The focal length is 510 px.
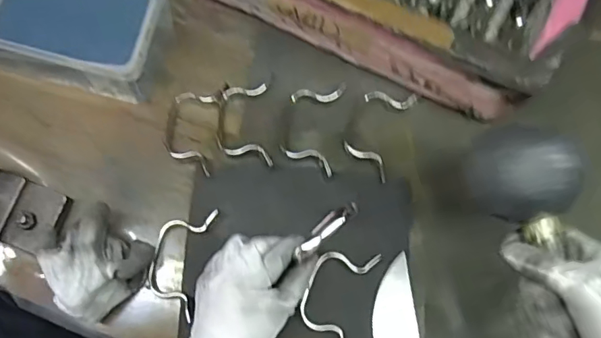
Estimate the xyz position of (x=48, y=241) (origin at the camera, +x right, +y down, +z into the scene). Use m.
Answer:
(-0.210, 0.060, 0.395)

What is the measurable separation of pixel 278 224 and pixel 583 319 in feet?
0.791

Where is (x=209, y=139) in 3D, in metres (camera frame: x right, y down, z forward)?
(-0.094, -0.030, 0.510)

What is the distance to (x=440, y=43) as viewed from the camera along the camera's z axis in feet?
1.498

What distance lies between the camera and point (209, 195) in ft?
1.554

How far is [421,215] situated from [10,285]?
39.4 cm

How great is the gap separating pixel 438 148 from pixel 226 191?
0.697 feet

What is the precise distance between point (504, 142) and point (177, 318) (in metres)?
0.304

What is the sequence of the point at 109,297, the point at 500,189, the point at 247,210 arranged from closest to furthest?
1. the point at 500,189
2. the point at 109,297
3. the point at 247,210

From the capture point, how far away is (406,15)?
0.459m

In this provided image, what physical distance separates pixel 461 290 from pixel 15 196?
0.422 meters

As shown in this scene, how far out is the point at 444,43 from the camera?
1.500 ft

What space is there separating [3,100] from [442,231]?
0.459 meters

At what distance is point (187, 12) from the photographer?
0.548m

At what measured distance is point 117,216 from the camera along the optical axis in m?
0.463

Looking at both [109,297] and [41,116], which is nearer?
[109,297]

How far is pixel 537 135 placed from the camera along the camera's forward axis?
361mm

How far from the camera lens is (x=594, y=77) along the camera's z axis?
1.846ft

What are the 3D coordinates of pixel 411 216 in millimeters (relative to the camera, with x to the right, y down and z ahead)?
(103, 46, 495)

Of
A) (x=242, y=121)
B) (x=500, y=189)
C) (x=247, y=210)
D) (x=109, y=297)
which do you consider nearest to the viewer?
(x=500, y=189)

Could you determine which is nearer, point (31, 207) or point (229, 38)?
point (31, 207)

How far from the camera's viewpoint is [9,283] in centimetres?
43.6

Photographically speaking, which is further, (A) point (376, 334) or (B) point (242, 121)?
(B) point (242, 121)
